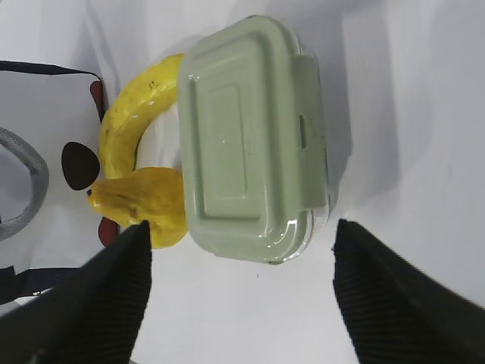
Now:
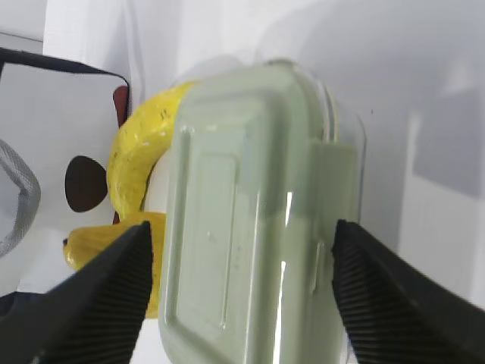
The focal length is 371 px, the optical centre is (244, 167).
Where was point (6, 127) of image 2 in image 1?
[4, 120]
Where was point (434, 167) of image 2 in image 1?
[361, 74]
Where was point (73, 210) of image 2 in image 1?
[73, 189]
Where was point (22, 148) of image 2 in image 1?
[21, 137]
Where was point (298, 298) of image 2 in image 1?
[295, 153]
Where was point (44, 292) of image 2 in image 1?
[54, 268]
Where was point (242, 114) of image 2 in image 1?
[237, 52]
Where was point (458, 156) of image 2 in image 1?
[374, 63]
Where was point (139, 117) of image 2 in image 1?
[127, 95]
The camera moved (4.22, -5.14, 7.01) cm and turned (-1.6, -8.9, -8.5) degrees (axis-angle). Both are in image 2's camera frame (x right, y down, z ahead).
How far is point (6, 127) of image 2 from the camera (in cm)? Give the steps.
Match in image 1: (4, 120)
Lens distortion: small
Without the rotation = (4, 120) rotated by (1.6, 8.9, 8.5) degrees = (87, 85)
Disparity in x = 87 - 6 = 81 px
Pixels from centre = 87 - 244 = -157 px
Depth = (focal length * move right - pixels from centre * move ahead) / disparity = (371 * 4.22 - (-157) * 7.01) / 81 = (1565.62 - (-1100.57)) / 81 = 2666.19 / 81 = 32.9 cm
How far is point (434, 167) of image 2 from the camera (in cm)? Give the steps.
Match in image 1: (361, 74)
Lens distortion: small
Without the rotation = (361, 74) rotated by (1.6, 8.9, 8.5) degrees = (444, 80)
Disparity in y = 80 - 167 = -87 px
Pixels from centre = 80 - 167 = -87 px
Depth = (focal length * move down - pixels from centre * move ahead) / disparity = (371 * (-5.14) - (-87) * 7.01) / (-87) = (-1906.94 - (-609.87)) / (-87) = -1297.07 / (-87) = 14.9 cm
